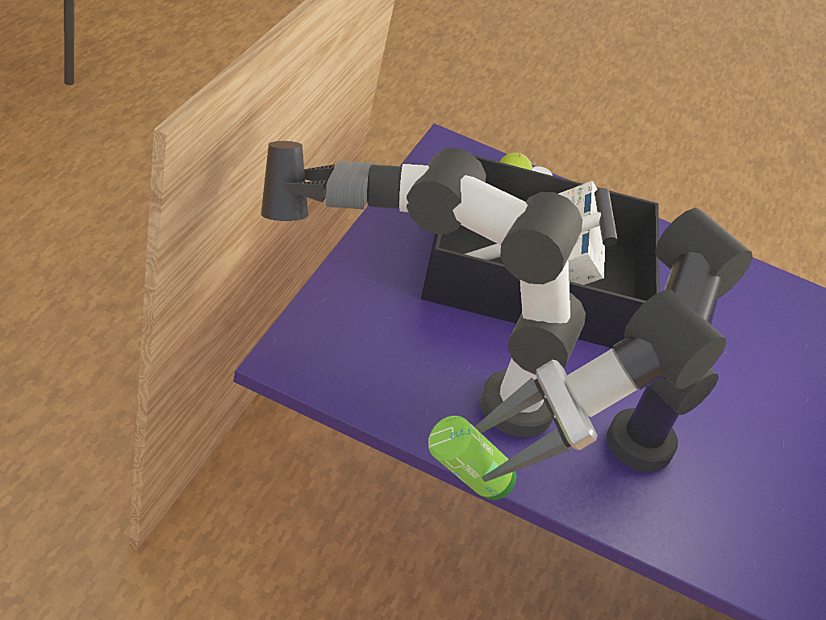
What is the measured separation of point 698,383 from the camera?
1.735m

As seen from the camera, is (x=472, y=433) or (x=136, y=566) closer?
(x=472, y=433)

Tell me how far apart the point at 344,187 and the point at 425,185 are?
0.397 ft

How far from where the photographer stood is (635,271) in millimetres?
2236

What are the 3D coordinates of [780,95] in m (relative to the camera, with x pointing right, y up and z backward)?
(1.308, 0.762, -4.122)

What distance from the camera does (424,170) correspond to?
1769 mm

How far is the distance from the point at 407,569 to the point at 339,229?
80.8cm

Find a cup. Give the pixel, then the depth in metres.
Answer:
(276, 178), 1.773 metres

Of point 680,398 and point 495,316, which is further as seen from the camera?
point 495,316

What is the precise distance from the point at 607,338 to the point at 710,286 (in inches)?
23.11

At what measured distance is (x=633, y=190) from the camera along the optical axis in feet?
11.536

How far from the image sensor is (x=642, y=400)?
6.012ft

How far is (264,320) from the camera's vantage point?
2.440m

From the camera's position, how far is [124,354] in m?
2.636

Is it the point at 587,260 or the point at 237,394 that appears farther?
the point at 237,394

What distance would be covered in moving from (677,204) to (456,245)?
1520 mm

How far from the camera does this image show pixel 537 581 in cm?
242.1

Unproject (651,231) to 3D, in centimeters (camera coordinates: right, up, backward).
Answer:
(45.0, 14.8, -218.4)
